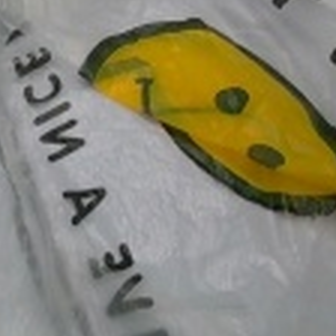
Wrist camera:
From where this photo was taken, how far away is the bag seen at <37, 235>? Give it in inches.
About 7.7 in.
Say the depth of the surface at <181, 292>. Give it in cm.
Estimated at 19.0 cm.
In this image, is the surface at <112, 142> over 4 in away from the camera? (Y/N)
Y
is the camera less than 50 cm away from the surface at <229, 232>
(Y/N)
Y
